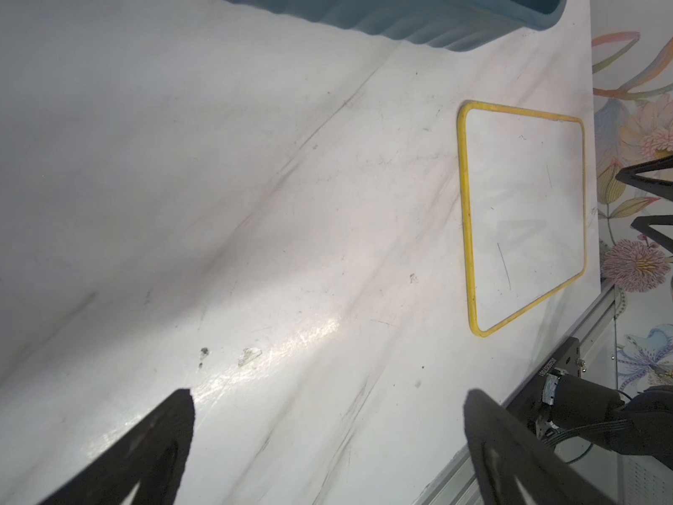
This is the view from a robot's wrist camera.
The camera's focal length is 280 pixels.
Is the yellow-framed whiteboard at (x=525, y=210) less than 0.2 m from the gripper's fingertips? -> no
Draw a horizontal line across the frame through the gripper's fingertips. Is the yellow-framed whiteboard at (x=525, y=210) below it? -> no
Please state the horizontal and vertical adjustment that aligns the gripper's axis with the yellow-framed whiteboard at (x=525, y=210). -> right 0.223 m and down 0.023 m
